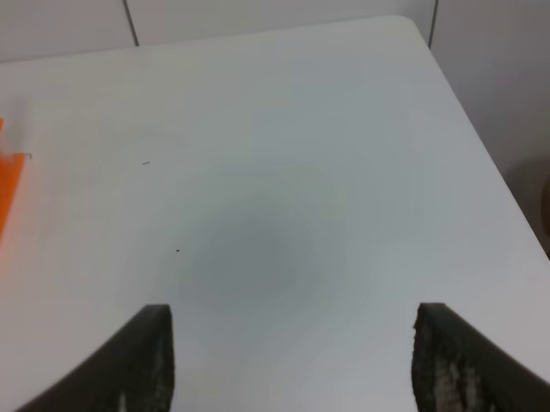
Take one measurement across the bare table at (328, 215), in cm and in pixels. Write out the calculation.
True size: about 46.5 cm
Edge pixels: (16, 215), (522, 215)
Size in pixels = 522 - 16 = 506 px
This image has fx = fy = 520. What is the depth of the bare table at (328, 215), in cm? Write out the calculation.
Distance from the camera = focal length * true size / size in pixels = 520 * 46.5 / 506 = 47.8 cm
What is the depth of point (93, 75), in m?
0.66
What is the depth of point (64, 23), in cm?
65.9
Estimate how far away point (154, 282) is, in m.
0.44
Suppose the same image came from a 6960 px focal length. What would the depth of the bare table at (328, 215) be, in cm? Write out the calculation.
Distance from the camera = focal length * true size / size in pixels = 6960 * 46.5 / 506 = 639.6 cm
